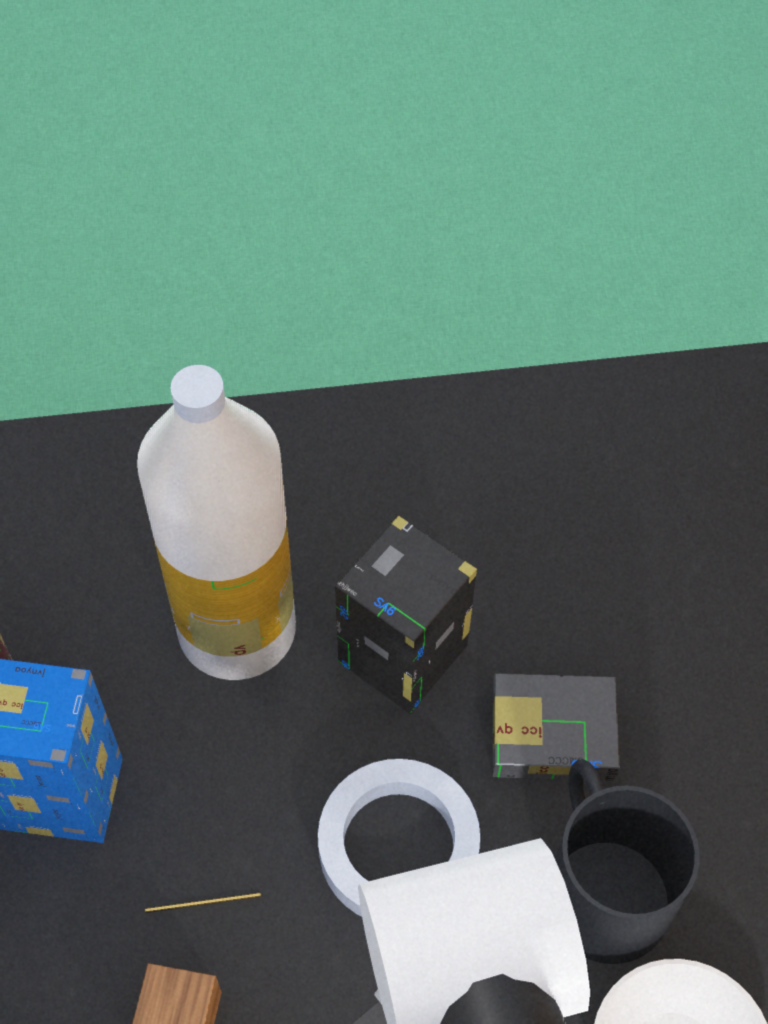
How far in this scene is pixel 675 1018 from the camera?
1.027 m

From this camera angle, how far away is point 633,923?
96.4cm

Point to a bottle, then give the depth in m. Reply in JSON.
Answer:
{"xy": [220, 528], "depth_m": 0.959}

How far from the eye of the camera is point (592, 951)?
1032 millimetres

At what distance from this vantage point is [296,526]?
1.215 m

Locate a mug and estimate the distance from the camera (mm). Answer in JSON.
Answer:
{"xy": [624, 865], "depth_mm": 1078}

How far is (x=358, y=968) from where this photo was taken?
104.6cm

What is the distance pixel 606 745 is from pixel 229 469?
0.351 m

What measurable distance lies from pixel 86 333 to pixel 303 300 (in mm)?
298

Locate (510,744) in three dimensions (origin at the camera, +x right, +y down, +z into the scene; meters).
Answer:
(0.088, 0.162, 1.099)

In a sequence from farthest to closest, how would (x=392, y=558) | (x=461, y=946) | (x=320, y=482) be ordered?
(x=320, y=482)
(x=392, y=558)
(x=461, y=946)

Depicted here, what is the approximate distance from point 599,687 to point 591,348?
3.518ft

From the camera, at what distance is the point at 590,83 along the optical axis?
2.376 metres

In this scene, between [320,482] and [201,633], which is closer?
[201,633]

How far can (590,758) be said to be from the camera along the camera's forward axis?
1.094m

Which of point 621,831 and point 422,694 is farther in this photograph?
point 422,694

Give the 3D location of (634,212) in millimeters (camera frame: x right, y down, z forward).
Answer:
(357, -427, 2249)

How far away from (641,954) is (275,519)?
14.84 inches

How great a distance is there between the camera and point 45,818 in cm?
105.6
